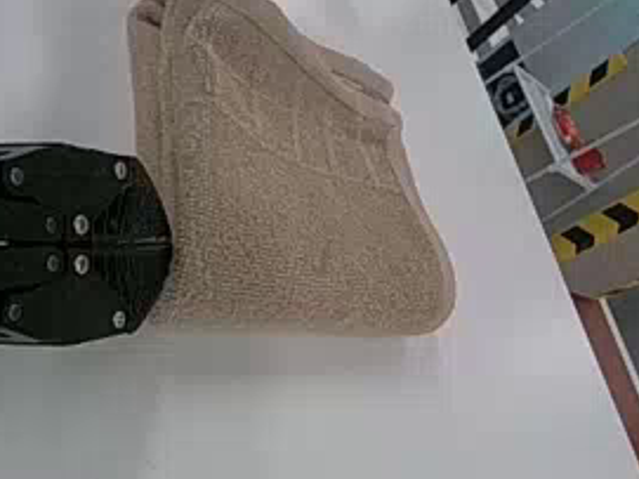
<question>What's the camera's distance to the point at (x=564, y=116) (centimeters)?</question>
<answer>202.2 centimeters</answer>
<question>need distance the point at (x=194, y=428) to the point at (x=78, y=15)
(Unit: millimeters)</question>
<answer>224 millimeters</answer>
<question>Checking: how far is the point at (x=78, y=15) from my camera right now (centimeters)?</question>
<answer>28.0 centimeters</answer>
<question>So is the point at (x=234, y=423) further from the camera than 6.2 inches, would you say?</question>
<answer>yes</answer>
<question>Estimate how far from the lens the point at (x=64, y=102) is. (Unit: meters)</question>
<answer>0.248 meters</answer>
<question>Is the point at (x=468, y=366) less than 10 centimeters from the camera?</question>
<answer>no</answer>
